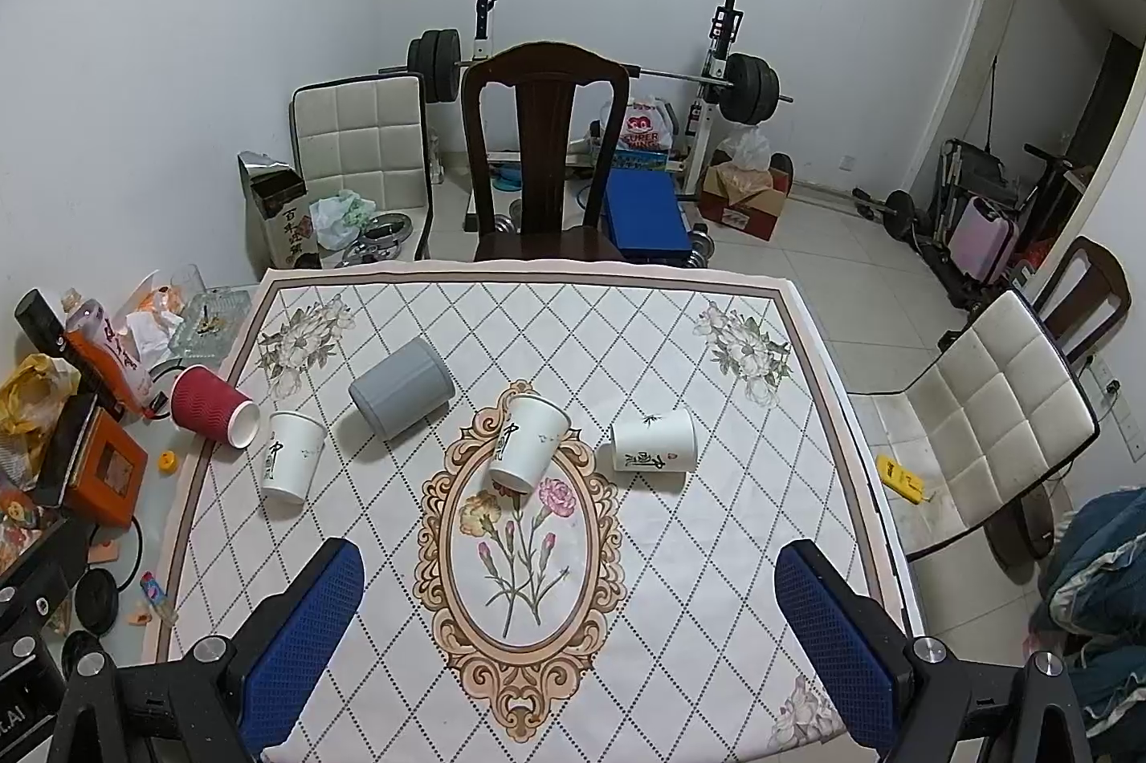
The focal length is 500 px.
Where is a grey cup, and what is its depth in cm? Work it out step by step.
Position in the image: (404, 387)
Opposite edges: (362, 415), (443, 362)
Size in pixels = √((443 − 362)² + (415 − 362)²) = 97 px
Physical size ≈ 10.9 cm
Distance = focal length × physical size / size in pixels = 500 × 10.9 / 97 = 56.2 cm
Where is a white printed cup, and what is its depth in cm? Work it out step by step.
Position in the image: (533, 430)
Opposite edges: (500, 483), (547, 400)
Size in pixels = √((547 − 500)² + (483 − 400)²) = 95 px
Physical size ≈ 10.0 cm
Distance = focal length × physical size / size in pixels = 500 × 10.0 / 95 = 52.6 cm
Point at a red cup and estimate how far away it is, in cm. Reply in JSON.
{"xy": [208, 404], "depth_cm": 49.4}
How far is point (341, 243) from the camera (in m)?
1.220
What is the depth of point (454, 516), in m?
0.520
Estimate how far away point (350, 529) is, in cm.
49.8
